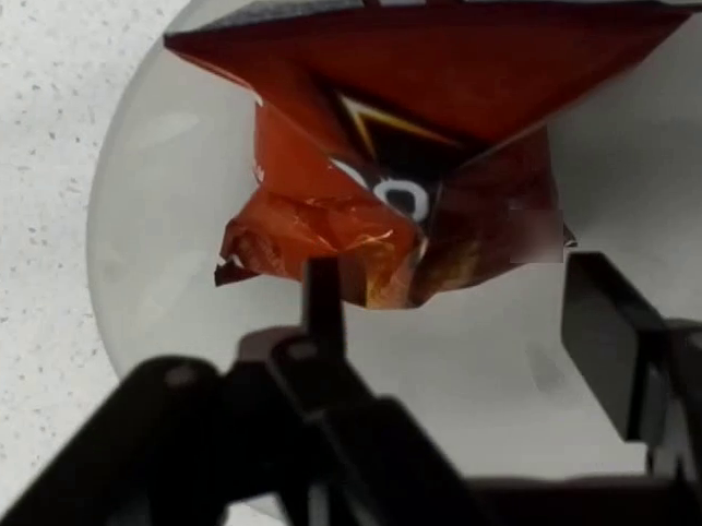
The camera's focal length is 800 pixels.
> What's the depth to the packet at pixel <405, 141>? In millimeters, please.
153 mm
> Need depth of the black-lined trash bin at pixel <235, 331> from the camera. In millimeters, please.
I can't tell, because I don't see any black-lined trash bin.
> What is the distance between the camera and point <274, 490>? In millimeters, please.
125 mm
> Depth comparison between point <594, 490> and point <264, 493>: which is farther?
Point <264, 493>
